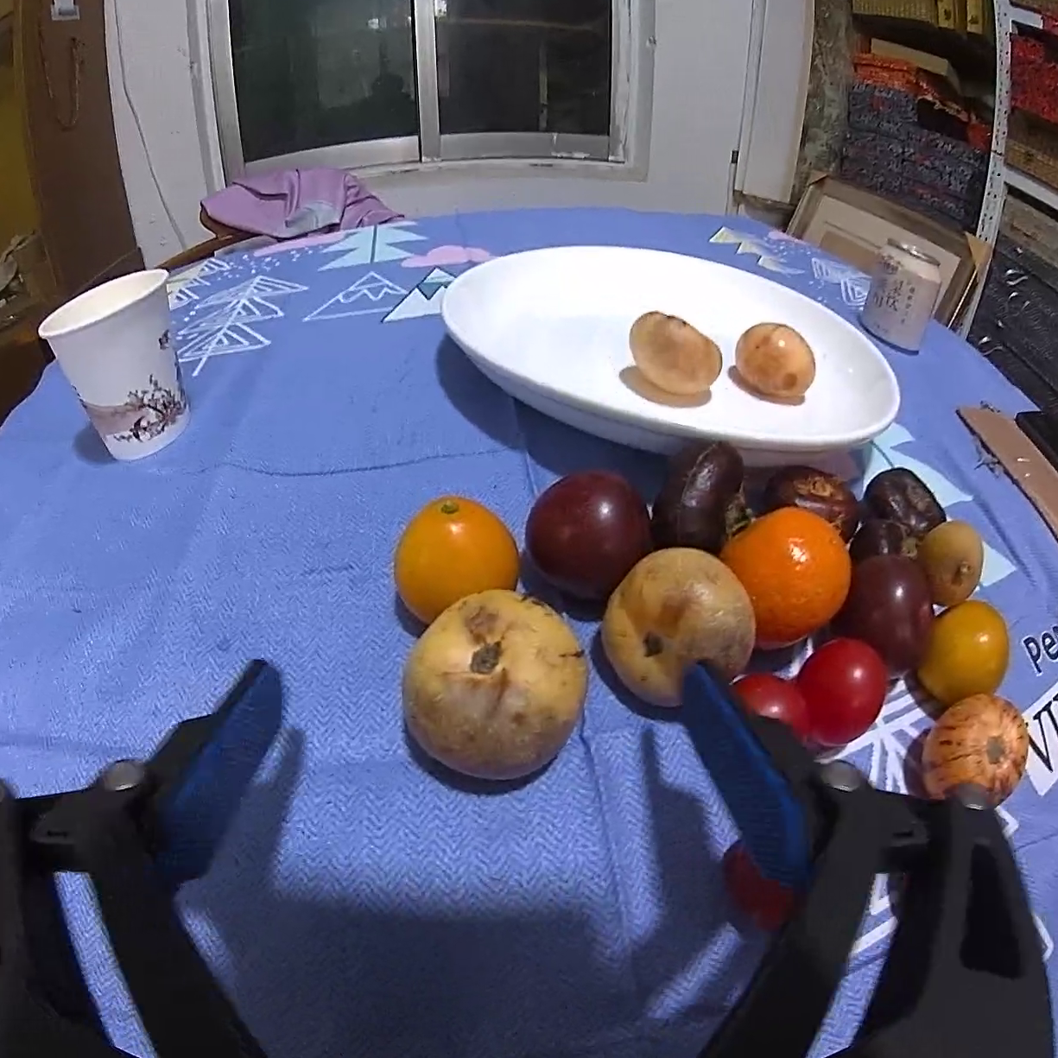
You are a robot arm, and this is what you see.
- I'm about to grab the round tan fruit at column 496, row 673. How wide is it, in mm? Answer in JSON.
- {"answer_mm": 42}
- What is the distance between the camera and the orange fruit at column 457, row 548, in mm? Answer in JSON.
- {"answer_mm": 144}
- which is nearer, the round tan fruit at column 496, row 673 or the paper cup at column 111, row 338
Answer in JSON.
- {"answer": "round tan fruit"}
